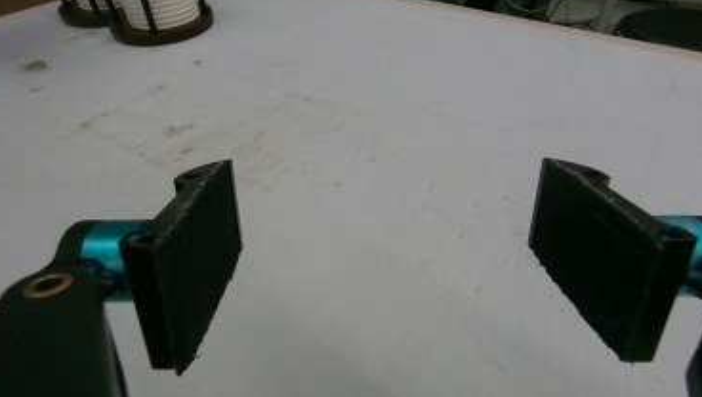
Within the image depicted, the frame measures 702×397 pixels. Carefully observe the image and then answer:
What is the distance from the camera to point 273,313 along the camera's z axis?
0.615ft

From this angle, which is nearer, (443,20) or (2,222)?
(2,222)

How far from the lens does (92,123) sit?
1.035ft

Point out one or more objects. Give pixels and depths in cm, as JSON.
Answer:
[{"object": "holder", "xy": [142, 18], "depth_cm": 41.4}]

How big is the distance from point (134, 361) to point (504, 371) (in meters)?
0.153

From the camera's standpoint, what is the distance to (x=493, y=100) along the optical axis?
320mm

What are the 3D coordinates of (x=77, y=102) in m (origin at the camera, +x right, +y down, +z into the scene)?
(-0.225, -0.079, 0.342)

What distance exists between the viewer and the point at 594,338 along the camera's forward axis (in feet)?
0.567

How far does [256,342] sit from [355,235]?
75mm

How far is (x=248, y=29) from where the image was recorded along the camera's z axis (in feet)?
1.454

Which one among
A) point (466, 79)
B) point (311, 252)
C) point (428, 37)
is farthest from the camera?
point (428, 37)

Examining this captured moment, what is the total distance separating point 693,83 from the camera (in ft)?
1.080

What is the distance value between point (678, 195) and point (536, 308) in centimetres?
12.6

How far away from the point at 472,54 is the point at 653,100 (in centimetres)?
14.8

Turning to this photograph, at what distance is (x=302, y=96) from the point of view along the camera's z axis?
33.3 cm

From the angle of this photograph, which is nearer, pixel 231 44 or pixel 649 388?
pixel 649 388

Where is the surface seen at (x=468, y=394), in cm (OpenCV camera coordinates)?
(4.5, 7.6, 15.8)

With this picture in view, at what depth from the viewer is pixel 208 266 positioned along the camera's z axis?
0.306 feet
